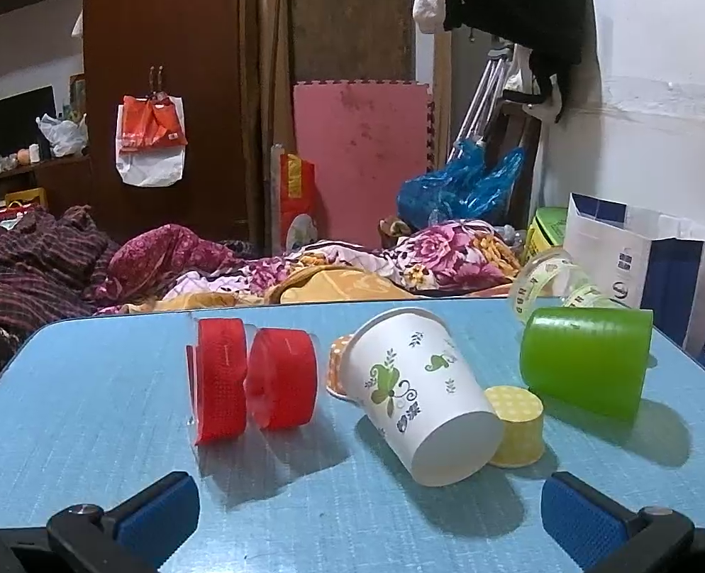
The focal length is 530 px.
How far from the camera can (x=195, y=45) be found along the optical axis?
2193 millimetres

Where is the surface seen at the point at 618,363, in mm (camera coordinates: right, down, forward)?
(159, 42, 285)

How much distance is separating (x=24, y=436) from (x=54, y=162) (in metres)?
2.560

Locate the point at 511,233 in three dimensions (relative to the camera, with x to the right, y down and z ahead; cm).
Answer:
(44.6, -15.8, 145.0)

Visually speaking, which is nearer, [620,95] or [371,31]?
[620,95]

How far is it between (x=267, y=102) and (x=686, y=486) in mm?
2651

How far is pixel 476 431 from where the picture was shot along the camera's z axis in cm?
24.6

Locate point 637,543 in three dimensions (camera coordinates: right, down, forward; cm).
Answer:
(5.0, 4.3, 7.4)

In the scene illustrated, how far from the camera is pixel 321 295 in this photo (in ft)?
3.263

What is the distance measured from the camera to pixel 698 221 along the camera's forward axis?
33.49 inches

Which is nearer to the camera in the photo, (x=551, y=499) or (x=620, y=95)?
(x=551, y=499)

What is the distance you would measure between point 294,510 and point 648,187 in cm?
109.5

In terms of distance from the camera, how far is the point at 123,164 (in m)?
2.297

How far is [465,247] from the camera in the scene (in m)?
1.263

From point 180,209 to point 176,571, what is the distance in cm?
243.6

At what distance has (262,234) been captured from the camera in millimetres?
2670

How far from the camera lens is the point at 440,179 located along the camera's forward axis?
5.384 ft

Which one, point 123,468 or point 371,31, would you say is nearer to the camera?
point 123,468

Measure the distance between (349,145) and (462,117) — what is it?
62.5 cm

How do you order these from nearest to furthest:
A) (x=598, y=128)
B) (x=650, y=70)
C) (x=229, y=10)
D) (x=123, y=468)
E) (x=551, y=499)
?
(x=551, y=499) → (x=123, y=468) → (x=650, y=70) → (x=598, y=128) → (x=229, y=10)

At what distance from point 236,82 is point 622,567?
98.03 inches

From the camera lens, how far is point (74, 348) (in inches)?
15.53

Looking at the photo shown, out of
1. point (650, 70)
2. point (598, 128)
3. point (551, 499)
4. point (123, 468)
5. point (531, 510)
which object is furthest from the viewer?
point (598, 128)
